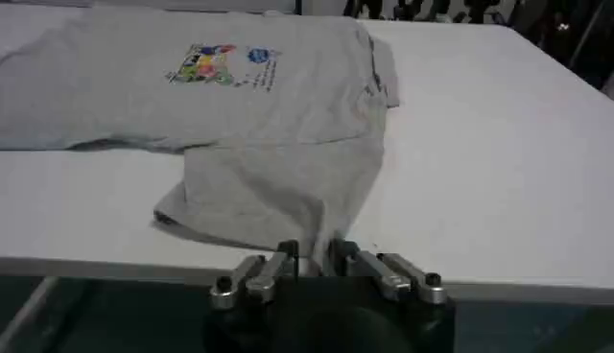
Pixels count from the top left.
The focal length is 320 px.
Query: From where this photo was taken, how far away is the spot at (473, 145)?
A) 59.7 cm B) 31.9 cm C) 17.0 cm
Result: B
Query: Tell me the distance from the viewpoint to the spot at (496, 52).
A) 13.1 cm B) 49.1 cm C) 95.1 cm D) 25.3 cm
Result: B
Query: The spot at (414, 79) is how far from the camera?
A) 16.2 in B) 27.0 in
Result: A
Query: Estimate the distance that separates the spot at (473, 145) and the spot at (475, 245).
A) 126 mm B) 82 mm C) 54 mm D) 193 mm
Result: A
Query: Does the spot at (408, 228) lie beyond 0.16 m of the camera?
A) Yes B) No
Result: A
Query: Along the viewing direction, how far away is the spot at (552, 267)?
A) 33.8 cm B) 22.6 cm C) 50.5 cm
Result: B
